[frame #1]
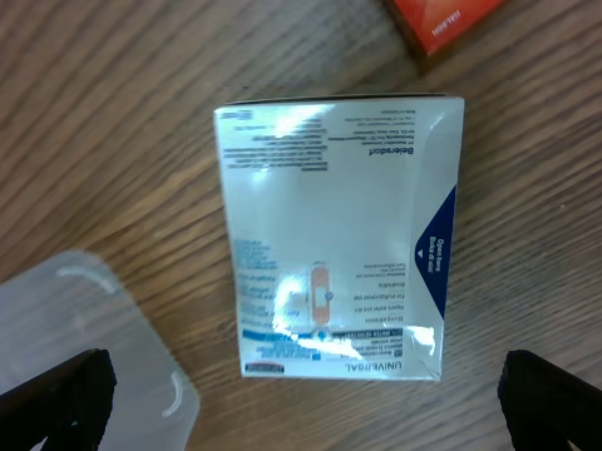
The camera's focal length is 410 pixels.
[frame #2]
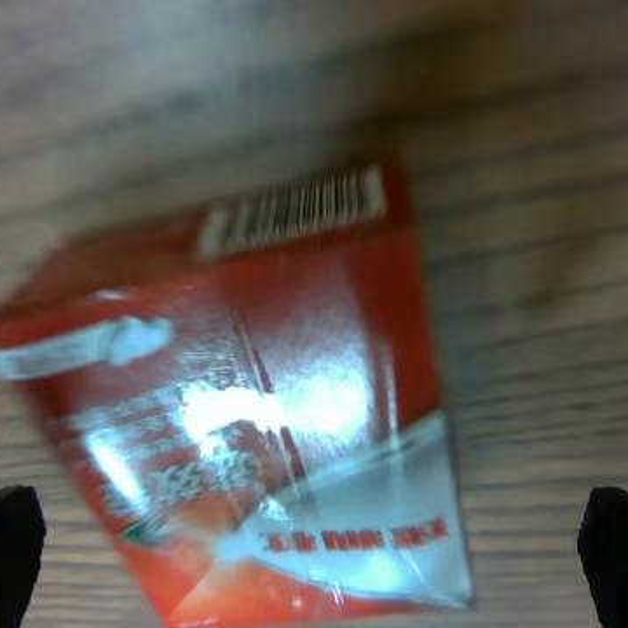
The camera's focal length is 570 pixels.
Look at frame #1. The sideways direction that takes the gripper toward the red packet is right.
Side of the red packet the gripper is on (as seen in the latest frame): right
